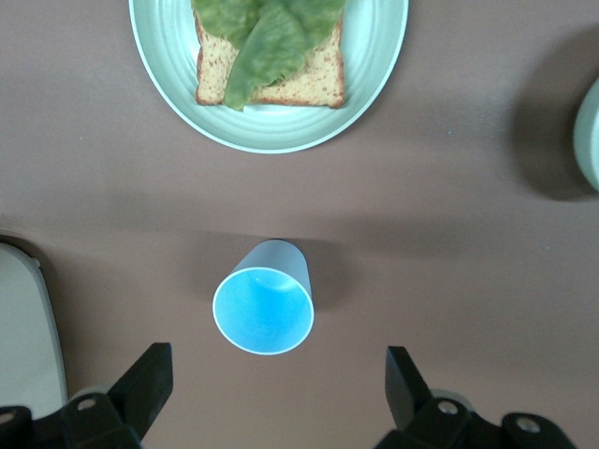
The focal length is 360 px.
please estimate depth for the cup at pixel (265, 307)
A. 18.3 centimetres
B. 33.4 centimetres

B.

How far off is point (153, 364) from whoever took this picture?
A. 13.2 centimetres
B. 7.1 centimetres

A.

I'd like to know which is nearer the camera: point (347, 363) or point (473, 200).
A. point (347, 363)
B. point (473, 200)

B.

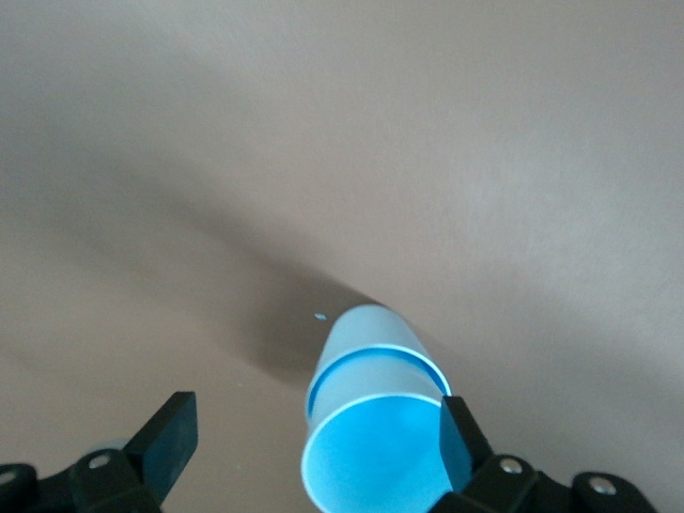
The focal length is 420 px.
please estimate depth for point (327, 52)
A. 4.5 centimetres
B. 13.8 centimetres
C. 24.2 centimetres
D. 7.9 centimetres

C.

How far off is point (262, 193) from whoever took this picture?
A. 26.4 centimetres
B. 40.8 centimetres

A.

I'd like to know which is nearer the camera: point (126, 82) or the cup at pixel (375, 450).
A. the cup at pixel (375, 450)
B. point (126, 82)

A.

